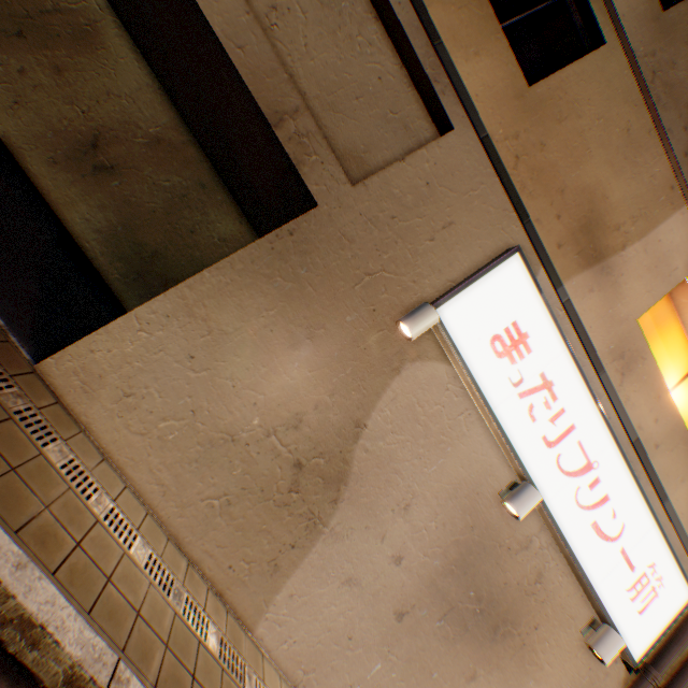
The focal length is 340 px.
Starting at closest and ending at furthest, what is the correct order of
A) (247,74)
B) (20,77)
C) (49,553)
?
(49,553) → (247,74) → (20,77)

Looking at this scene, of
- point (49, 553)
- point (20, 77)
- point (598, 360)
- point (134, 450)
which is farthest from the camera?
point (20, 77)

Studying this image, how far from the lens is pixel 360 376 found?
13.5ft

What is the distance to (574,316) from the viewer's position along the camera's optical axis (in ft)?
16.3

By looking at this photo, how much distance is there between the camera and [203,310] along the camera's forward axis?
3.66 metres

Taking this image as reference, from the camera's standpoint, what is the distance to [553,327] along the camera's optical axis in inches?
180

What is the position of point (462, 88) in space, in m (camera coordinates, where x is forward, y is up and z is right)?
(4.44, 3.29, 1.53)

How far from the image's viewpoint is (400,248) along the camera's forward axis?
167 inches

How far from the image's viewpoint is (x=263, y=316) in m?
3.82

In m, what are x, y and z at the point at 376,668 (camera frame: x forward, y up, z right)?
(4.24, -3.99, 0.40)

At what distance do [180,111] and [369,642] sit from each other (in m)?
10.0

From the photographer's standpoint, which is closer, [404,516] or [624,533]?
[404,516]

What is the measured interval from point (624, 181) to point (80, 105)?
10193mm

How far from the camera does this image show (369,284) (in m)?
4.14

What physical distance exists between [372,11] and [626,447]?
711 cm

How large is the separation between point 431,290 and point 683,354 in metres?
5.65

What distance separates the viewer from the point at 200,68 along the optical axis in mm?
4691

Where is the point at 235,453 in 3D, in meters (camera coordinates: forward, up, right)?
(3.76, -1.19, -1.18)

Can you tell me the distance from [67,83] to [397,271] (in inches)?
325

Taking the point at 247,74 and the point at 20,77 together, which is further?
the point at 20,77

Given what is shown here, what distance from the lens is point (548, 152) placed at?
4.81 metres

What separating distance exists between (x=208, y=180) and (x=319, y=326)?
5.90 m

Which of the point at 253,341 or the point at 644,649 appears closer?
the point at 253,341
